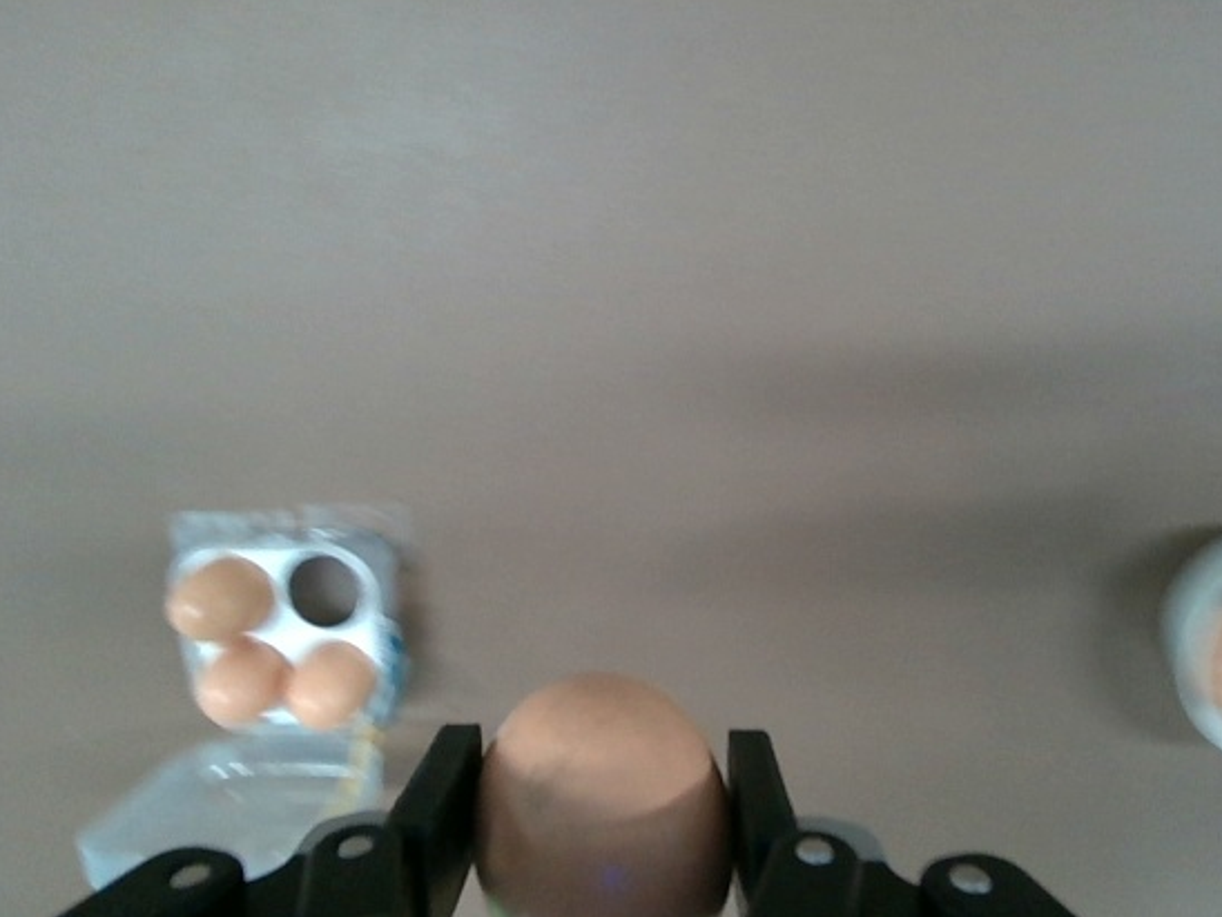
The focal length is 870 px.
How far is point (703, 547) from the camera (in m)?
0.44
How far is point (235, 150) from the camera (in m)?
0.40
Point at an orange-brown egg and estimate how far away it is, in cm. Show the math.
Position in the image: (246, 679)
Edges: (210, 715), (276, 649)
Size in pixels = √((276 - 210)² + (715 - 649)²) = 93 px
Actual size ≈ 4.4 cm
Distance = focal length × actual size / size in pixels = 870 × 4.4 / 93 = 41.2 cm
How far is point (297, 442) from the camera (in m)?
0.44
